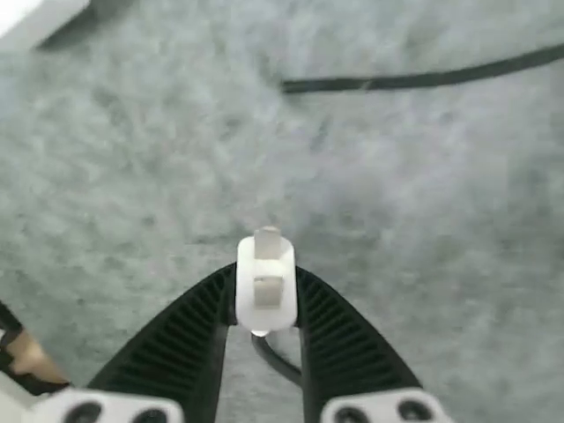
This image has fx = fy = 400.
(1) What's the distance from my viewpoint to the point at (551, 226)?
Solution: 5.0 inches
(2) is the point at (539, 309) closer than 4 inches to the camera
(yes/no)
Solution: no
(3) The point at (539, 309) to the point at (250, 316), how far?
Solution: 4.1 inches
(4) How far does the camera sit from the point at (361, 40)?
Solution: 4.2 inches
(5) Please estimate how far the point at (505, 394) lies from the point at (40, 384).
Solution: 8.0 inches
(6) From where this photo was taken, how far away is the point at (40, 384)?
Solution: 7.2 inches
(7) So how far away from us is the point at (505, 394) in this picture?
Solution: 6.4 inches
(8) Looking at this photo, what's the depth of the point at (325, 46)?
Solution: 4.3 inches
